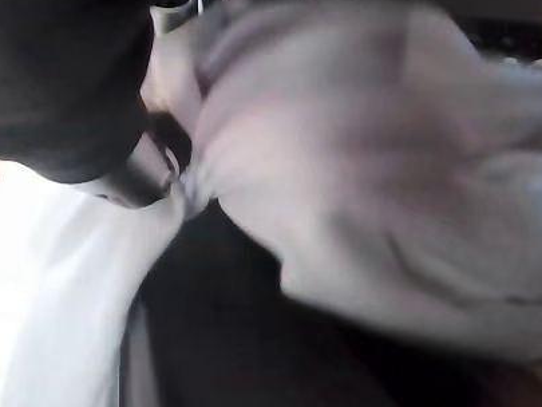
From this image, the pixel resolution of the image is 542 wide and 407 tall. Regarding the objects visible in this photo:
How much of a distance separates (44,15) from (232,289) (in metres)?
0.078

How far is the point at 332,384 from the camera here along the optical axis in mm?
101

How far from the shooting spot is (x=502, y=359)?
12.9 cm

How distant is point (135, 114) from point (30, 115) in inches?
0.77

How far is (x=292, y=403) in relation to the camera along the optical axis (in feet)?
0.321

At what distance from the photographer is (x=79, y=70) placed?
0.056m

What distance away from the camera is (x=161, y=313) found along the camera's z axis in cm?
10.4

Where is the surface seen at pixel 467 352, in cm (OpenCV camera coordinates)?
(5.2, 4.0, 12.6)

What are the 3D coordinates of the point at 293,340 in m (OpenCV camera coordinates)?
(0.005, 0.033, 0.106)

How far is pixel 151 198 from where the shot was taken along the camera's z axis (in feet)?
0.327

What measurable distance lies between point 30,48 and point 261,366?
8.4 centimetres

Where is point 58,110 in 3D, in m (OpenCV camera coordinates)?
(-0.031, -0.014, 0.058)

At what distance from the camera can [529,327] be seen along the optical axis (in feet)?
0.426

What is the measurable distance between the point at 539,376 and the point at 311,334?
6.7cm

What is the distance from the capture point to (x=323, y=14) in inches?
4.36

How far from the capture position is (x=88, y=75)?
5.8 cm
